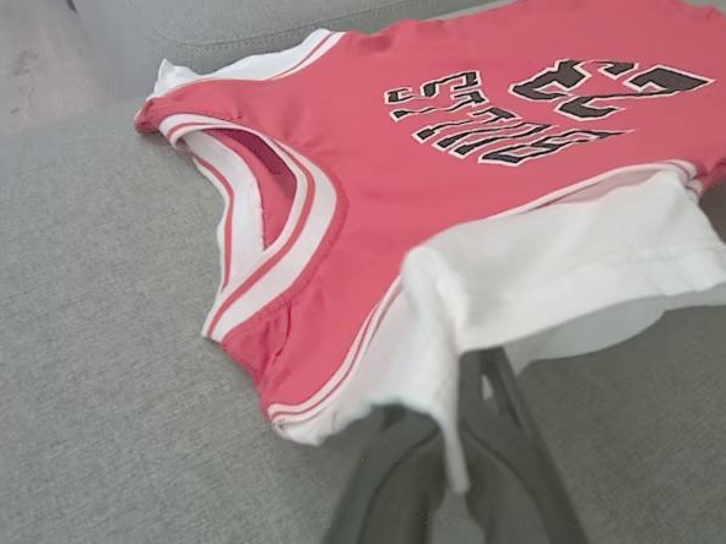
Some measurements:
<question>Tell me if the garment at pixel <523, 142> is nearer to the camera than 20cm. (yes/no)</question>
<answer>no</answer>
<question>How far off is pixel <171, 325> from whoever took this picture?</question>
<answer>25.3cm</answer>
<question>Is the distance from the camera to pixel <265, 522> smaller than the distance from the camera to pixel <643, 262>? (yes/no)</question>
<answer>no</answer>
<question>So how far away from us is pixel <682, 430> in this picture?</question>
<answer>20.1cm</answer>
